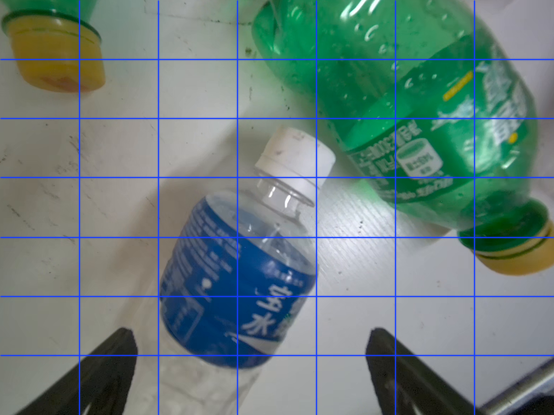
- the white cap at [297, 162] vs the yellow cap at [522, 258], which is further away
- the yellow cap
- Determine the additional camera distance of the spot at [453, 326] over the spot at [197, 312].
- 0.084 meters
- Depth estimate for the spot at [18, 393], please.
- 0.143 meters
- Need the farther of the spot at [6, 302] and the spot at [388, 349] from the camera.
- the spot at [6, 302]
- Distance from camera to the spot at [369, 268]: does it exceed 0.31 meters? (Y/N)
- N
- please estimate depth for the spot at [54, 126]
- 0.121 meters
